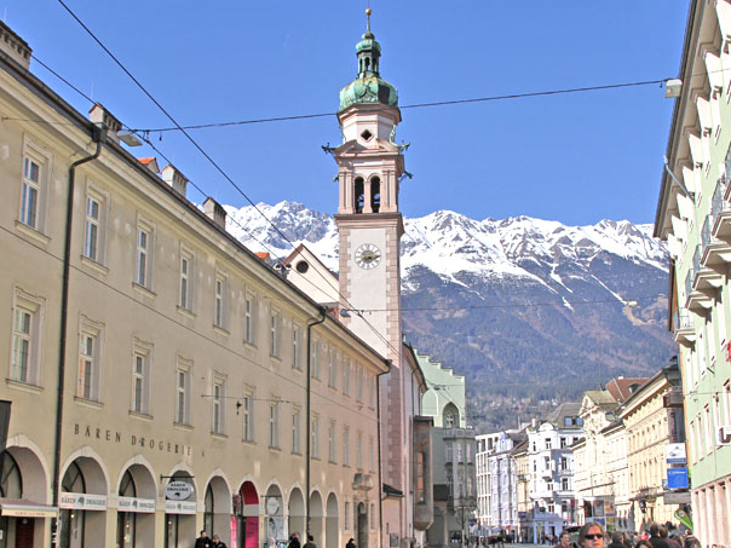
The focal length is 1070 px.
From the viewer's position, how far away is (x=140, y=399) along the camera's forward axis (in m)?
27.1

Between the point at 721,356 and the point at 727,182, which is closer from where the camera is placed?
the point at 727,182

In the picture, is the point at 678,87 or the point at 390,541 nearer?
the point at 678,87

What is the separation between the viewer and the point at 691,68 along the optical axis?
29052mm

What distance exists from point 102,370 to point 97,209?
3.76 metres

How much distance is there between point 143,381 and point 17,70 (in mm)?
9419

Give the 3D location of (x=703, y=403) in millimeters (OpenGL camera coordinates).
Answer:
(11082, -4245, -35271)

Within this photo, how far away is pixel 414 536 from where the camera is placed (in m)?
70.2

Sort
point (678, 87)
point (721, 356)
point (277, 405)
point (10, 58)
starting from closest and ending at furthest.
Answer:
point (10, 58) < point (678, 87) < point (721, 356) < point (277, 405)

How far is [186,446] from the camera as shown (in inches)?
1161

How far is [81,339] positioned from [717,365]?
18419 mm

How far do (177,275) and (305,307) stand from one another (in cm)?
1237

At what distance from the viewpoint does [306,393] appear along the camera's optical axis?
138ft

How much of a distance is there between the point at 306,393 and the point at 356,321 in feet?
65.7

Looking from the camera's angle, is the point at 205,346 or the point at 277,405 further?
the point at 277,405

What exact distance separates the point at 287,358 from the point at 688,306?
1472cm

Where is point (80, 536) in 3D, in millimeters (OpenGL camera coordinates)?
(-6441, -5934, -24096)

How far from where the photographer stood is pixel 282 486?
38266mm

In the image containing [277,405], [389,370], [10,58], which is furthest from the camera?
[389,370]

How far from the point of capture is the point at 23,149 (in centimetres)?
2157

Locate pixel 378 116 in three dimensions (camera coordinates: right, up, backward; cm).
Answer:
(76, 949, -6469)

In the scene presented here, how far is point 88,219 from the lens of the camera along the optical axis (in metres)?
24.4

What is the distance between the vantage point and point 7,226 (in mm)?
20686
